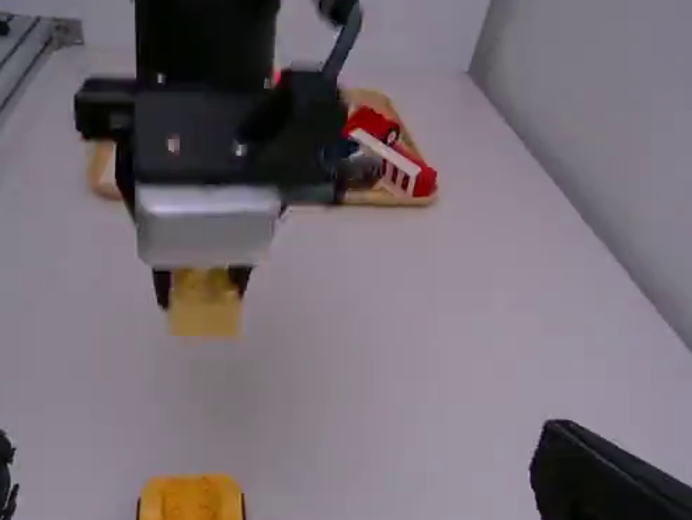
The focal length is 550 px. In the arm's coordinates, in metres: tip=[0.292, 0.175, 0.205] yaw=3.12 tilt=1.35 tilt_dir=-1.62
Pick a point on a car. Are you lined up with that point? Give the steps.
Car: at (190, 516)
Where the gripper would land if lowered straight down: below the image
Gap right in the image: about -0.022 m
Gap up in the image: about 0.094 m
Image right, in the arm's axes = (cos(yaw), sin(yaw)) = (cos(3.12), sin(3.12)) = (-1.000, 0.022)
Image up, in the arm's axes = (-sin(yaw), cos(yaw)) = (-0.022, -1.000)
Move = gap right * image right + gap up * image up = -0.022 * (-1.000, 0.022) + 0.094 * (-0.022, -1.000) = (0.020, -0.094) m
Target = tip + move = (0.292, 0.175) + (0.020, -0.094) = (0.312, 0.081) m
Length of the move = sqrt(0.020^2 + (-0.094)^2) = 0.096 m
Lined up (within 0.02 m)? 0.096 >= 0.02, so no
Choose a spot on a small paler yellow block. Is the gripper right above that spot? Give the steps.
Small paler yellow block: at (205, 301)
Where the gripper would land if lowered straight down: below the image
Gap right in the image: about -0.021 m
Gap up in the image: about 0.131 m
Image right, in the arm's axes = (cos(yaw), sin(yaw)) = (cos(3.12), sin(3.12)) = (-1.000, 0.022)
Image up, in the arm's axes = (-sin(yaw), cos(yaw)) = (-0.022, -1.000)
Move = gap right * image right + gap up * image up = -0.021 * (-1.000, 0.022) + 0.131 * (-0.022, -1.000) = (0.018, -0.131) m
Target = tip + move = (0.292, 0.175) + (0.018, -0.131) = (0.310, 0.044) m
Length of the move = sqrt(0.018^2 + (-0.131)^2) = 0.132 m
Lined up (within 0.02 m)? 0.132 >= 0.02, so no
